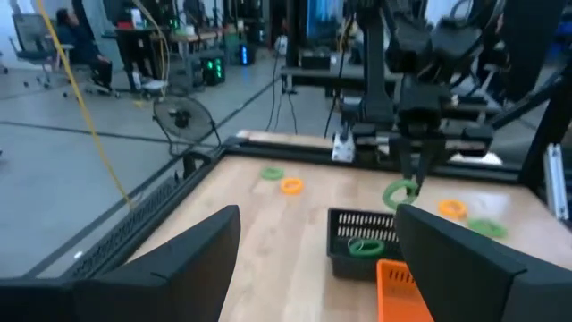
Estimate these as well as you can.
From where the picture was taken, the spot at x=222, y=219 is about 3.6 inches away.
In this image, the depth of the spot at x=365, y=301 is roughly 15.2 inches.
When the spot at x=526, y=224 and the spot at x=190, y=123 are compared by distance to the camera, the closer is the spot at x=526, y=224.
Comparing the spot at x=137, y=166 with the spot at x=289, y=274, the nearer to the camera is the spot at x=289, y=274.
The actual distance between the spot at x=137, y=166 and the spot at x=222, y=219 is close to 105.8 inches.
From where the picture was taken, the spot at x=189, y=148 is about 108.8 inches away.
The spot at x=289, y=274 and the spot at x=365, y=301 are 4.4 inches apart.
distance from the spot at x=189, y=148 to the spot at x=526, y=224 is roughly 103.9 inches
